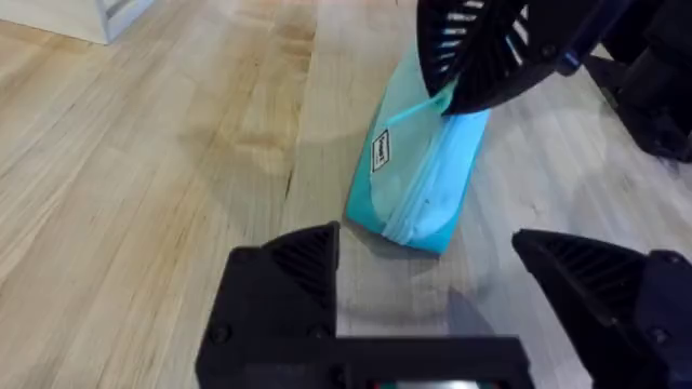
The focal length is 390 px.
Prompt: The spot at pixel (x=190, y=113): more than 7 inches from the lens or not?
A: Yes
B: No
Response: A: Yes

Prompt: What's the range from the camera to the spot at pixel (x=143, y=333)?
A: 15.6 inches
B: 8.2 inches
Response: B: 8.2 inches

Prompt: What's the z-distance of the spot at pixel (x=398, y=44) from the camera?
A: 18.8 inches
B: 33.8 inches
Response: A: 18.8 inches

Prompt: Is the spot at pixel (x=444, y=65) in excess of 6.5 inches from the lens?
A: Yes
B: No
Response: A: Yes

